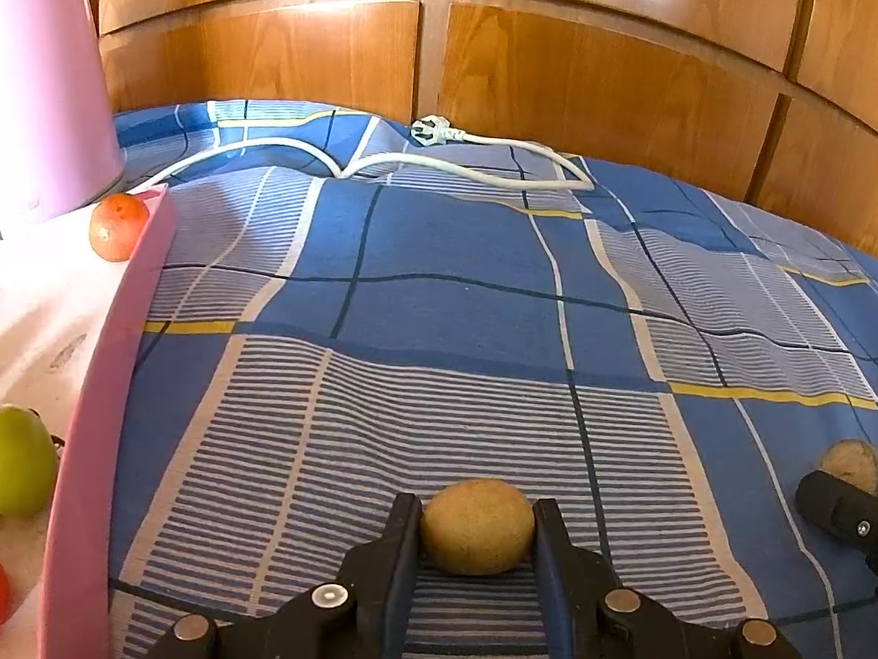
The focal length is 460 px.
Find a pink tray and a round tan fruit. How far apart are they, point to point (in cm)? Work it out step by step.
Pink tray: pixel (96, 438), depth ≈ 9.8 cm
Round tan fruit: pixel (478, 525), depth ≈ 10.4 cm
Gap in the image plane ≈ 11.0 cm
Depth gap = 10.4 − 9.8 = 0.6 cm
Distance = √(gap in the image plane² + depth gap²) = √(11.0² + 0.6²) = 11.0 cm
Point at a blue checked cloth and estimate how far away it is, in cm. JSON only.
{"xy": [478, 332], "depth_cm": 19.0}
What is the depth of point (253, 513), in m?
0.114
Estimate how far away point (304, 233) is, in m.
0.228
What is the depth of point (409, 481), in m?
0.132
